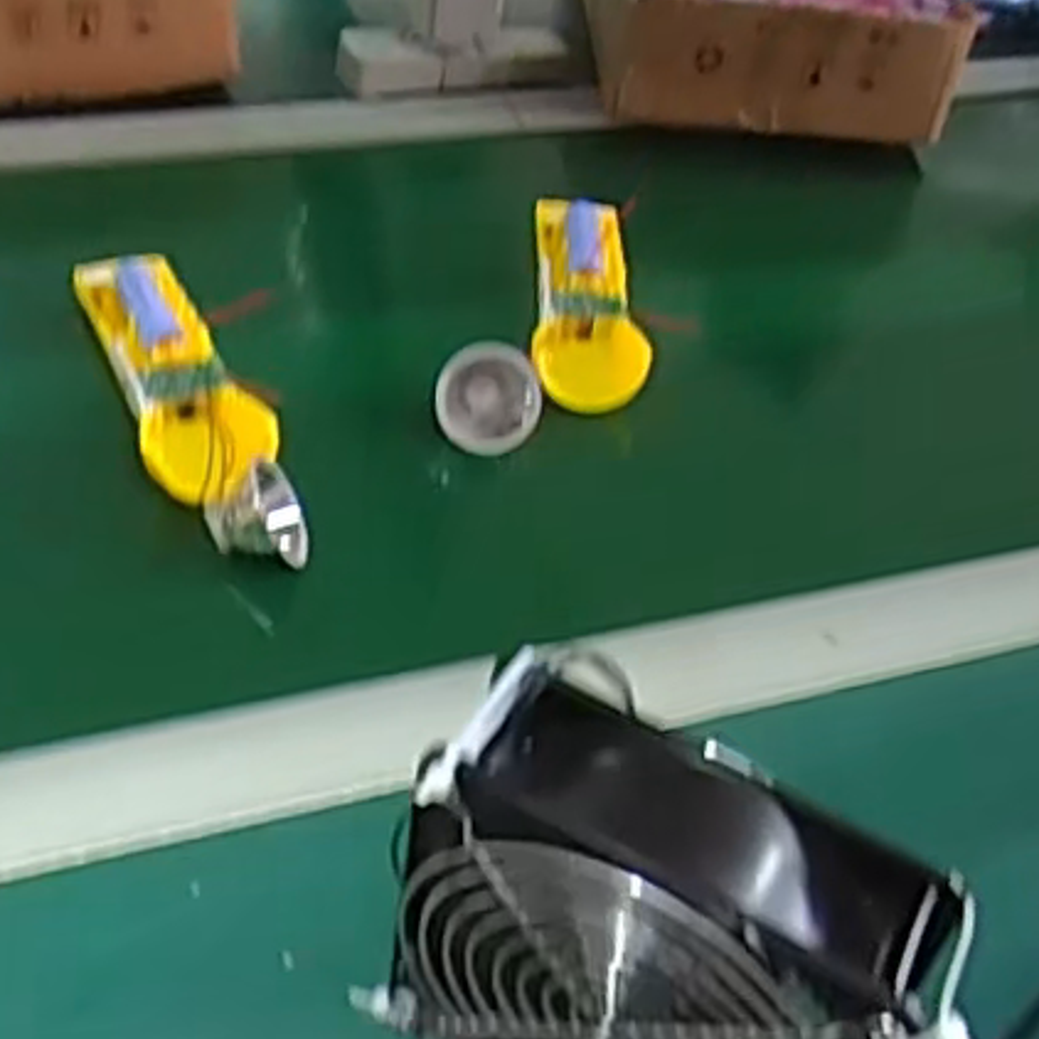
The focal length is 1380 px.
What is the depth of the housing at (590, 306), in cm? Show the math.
Opposite edges: (589, 199), (588, 415)
True span ~ 10.7 cm
Span in the image = sqrt((589 - 588)**2 + (415 - 199)**2) = 216 px
Distance = focal length * true span / span in the image = 1380 * 10.7 / 216 = 68.4 cm
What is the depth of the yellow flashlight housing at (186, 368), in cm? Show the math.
Opposite edges: (82, 262), (239, 485)
True span ~ 11.8 cm
Span in the image = sqrt((239 - 82)**2 + (485 - 262)**2) = 273 px
Distance = focal length * true span / span in the image = 1380 * 11.8 / 273 = 59.6 cm
